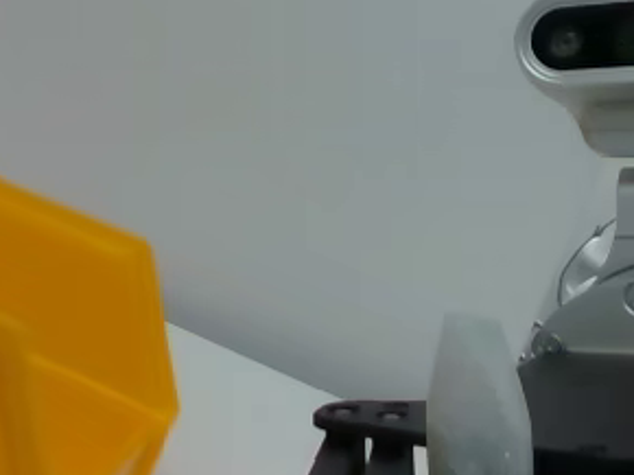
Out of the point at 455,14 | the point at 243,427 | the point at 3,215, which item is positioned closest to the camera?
the point at 3,215

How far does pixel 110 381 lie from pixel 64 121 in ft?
1.155

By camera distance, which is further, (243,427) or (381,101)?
(381,101)

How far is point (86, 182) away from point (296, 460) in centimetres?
25.6

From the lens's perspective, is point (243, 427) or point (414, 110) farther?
point (414, 110)

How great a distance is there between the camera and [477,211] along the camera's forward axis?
82.4 centimetres

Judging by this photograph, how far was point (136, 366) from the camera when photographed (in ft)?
1.724

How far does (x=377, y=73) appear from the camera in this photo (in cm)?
81.4

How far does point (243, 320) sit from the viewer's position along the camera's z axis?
855 mm

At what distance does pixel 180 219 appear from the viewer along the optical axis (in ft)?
2.783

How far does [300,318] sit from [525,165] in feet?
0.551

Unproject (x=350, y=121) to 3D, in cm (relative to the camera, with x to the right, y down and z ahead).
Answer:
(2.1, -7.1, 82.2)

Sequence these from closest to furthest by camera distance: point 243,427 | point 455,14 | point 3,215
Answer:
point 3,215 → point 243,427 → point 455,14

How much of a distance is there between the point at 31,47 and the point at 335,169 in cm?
21.0

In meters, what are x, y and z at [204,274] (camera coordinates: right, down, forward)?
(-0.072, 0.024, 0.853)

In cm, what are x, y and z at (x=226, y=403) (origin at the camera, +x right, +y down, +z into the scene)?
(-5.0, 9.1, 73.5)

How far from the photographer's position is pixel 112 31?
0.829 m

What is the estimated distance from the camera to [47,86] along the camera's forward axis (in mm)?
842

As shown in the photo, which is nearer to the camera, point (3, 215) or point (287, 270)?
point (3, 215)

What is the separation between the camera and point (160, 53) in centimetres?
82.8

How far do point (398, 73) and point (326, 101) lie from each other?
4.7 centimetres

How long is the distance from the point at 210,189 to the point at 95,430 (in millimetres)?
336

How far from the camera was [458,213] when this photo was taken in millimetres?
826
